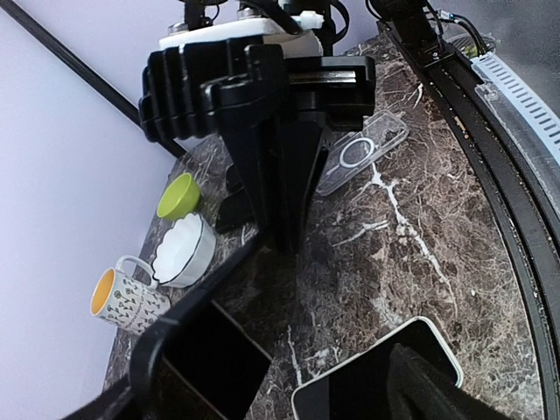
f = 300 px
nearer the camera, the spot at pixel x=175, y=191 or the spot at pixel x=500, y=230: spot at pixel x=500, y=230
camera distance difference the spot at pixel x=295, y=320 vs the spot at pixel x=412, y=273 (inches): 2.2
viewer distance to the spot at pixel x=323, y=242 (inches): 14.0
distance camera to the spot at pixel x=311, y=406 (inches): 9.2
